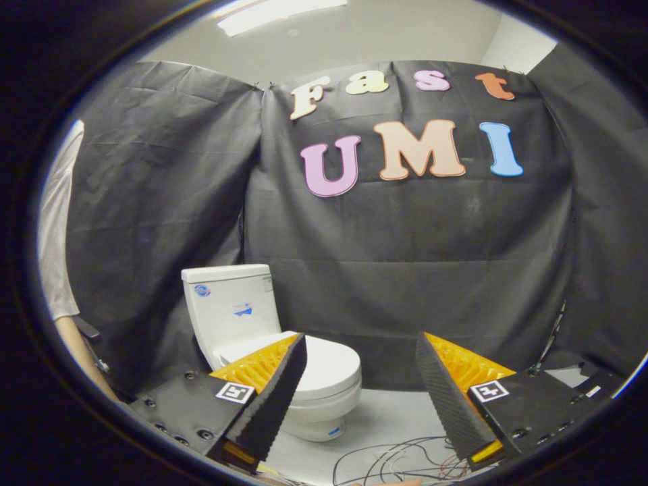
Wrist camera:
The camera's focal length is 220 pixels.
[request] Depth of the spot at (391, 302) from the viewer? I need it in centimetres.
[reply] Roughly 81.6 cm.
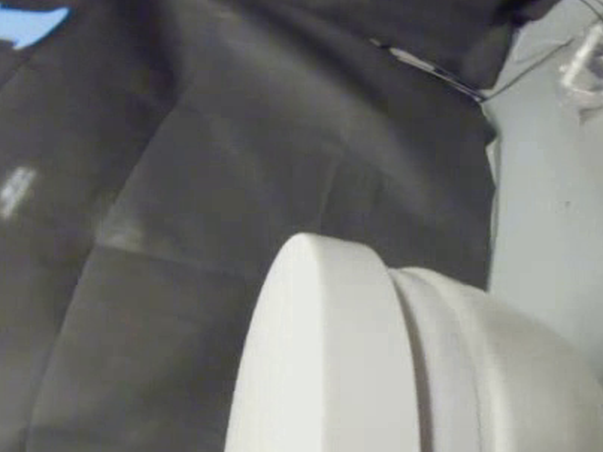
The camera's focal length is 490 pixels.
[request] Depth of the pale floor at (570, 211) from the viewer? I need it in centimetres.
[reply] Roughly 65.6 cm.
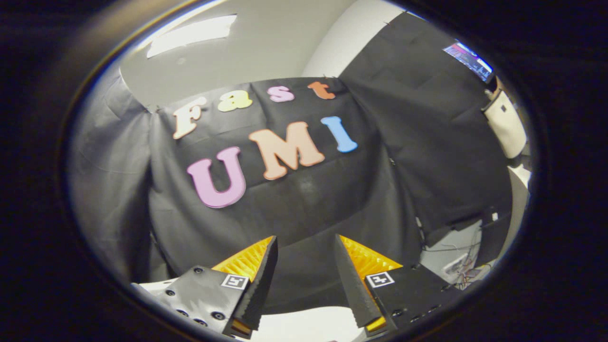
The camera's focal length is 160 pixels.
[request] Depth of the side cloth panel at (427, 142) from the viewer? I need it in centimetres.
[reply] Roughly 80.7 cm.
